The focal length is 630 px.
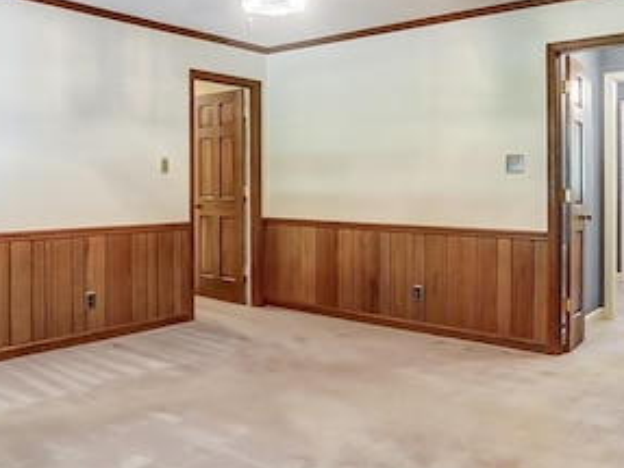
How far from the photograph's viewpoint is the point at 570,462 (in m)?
2.82

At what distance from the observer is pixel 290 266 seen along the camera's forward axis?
594 cm

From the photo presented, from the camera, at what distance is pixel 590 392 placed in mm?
3755

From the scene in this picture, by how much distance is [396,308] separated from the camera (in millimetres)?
5279

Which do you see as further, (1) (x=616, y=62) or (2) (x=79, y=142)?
(1) (x=616, y=62)

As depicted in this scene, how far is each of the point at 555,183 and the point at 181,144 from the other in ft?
9.47

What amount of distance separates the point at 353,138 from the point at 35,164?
2606mm

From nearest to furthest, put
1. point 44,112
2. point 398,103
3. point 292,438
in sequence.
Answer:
point 292,438, point 44,112, point 398,103

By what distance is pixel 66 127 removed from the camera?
172 inches

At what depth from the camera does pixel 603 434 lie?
10.3 ft

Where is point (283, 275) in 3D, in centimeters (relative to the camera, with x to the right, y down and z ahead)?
(-29, 37, 598)

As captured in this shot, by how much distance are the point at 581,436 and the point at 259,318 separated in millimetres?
2940

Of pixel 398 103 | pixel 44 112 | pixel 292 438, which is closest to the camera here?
pixel 292 438

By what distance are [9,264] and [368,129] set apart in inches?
118

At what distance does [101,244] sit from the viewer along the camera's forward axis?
4.66 meters

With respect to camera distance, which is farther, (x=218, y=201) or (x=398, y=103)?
(x=218, y=201)

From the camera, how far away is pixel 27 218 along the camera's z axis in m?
4.21

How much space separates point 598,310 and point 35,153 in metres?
4.80

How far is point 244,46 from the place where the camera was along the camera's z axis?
569cm

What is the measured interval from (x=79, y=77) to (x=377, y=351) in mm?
2899

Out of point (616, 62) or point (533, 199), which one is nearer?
point (533, 199)

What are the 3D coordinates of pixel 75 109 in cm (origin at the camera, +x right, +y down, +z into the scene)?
(-174, -91, 443)

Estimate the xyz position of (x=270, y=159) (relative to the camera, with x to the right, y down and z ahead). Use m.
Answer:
(-0.42, -0.72, 6.01)
